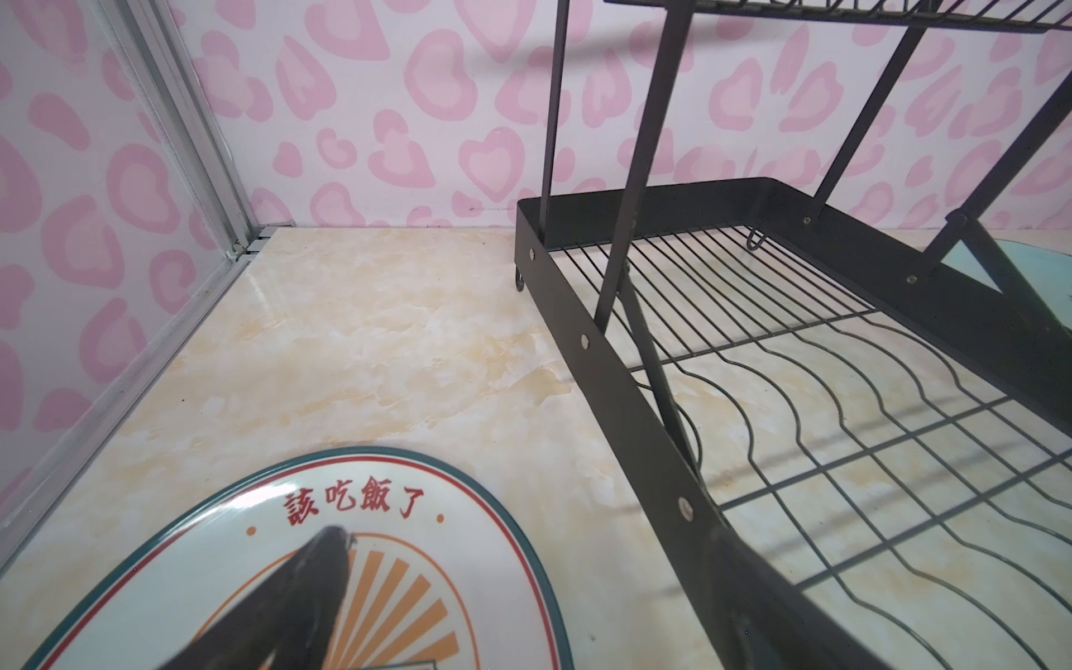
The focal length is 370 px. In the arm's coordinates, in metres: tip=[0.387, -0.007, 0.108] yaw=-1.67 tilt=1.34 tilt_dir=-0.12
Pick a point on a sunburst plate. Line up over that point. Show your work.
Sunburst plate: at (376, 521)
Where the gripper would land: (511, 645)
Error right in the picture ≈ -0.070 m
Error up in the picture ≈ 0.047 m
Picture right, in the arm's axes = (cos(yaw), sin(yaw)) = (cos(-1.67), sin(-1.67)) = (-0.099, -0.995)
Picture up, in the arm's axes = (-sin(yaw), cos(yaw)) = (0.995, -0.099)
Move = error right × picture right + error up × picture up = -0.070 × (-0.099, -0.995) + 0.047 × (0.995, -0.099) = (0.054, 0.065) m
New position = tip + move = (0.387, -0.007) + (0.054, 0.065) = (0.441, 0.058) m
Distance to move = √(0.054² + 0.065²) = 0.085 m
Lined up to begin with (within 0.02 m)? 0.085 ≥ 0.02, so no
